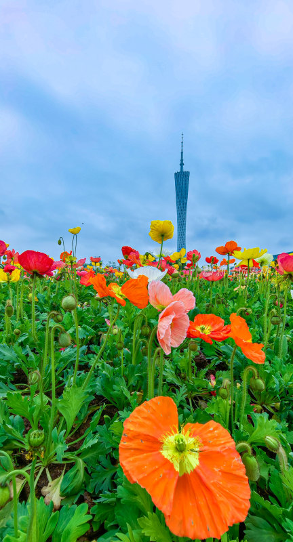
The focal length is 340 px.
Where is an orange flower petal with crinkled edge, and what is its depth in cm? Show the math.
Location: (148, 450)
Opposite edges: (147, 401), (161, 509)
Span in the image = sqrt((161 - 147)**2 + (509 - 401)**2) = 109 px
Physical span ~ 7.8 cm
Distance from the camera = focal length * physical span / span in the image = 340 * 7.8 / 109 = 24.3 cm
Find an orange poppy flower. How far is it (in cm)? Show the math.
Location: (123, 290)
Opposite edges: (90, 282), (148, 295)
Span in the image = sqrt((148 - 90)**2 + (295 - 282)**2) = 59 px
Physical span ~ 6.9 cm
Distance from the camera = focal length * physical span / span in the image = 340 * 6.9 / 59 = 39.8 cm
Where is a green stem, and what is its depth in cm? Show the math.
Location: (232, 388)
Opposite edges: (232, 436), (235, 344)
Span in the image = sqrt((235 - 232)**2 + (436 - 344)**2) = 92 px
Physical span ~ 11.3 cm
Distance from the camera = focal length * physical span / span in the image = 340 * 11.3 / 92 = 41.8 cm
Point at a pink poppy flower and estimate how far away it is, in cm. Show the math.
Location: (172, 326)
Opposite edges: (165, 353), (178, 301)
Span in the image = sqrt((178 - 165)**2 + (353 - 301)**2) = 54 px
Physical span ~ 5.1 cm
Distance from the camera = focal length * physical span / span in the image = 340 * 5.1 / 54 = 32.1 cm
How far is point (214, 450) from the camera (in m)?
0.242
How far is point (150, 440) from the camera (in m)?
0.243
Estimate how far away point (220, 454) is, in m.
0.241
